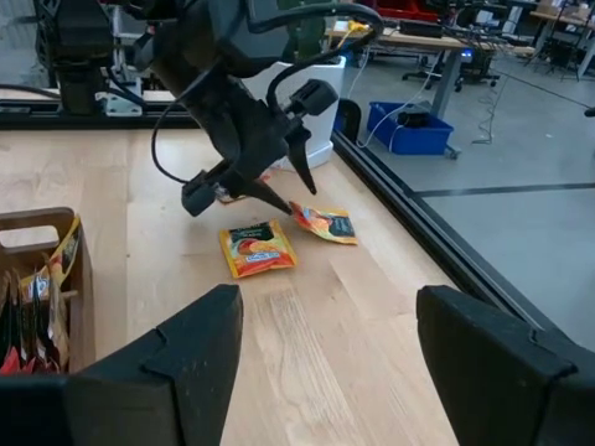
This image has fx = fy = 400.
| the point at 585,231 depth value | 224 cm |
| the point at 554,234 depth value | 216 cm |
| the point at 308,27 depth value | 48 cm |
